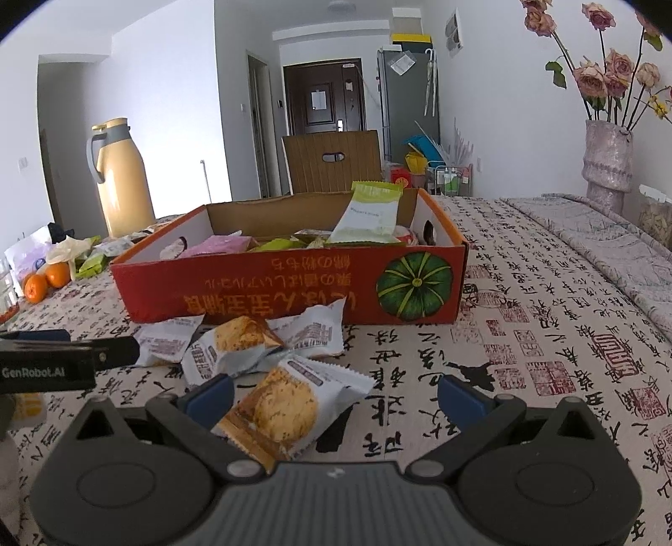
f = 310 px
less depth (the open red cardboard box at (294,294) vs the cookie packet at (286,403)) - the cookie packet
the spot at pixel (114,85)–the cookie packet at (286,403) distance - 381.7 cm
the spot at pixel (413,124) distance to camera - 262.2 cm
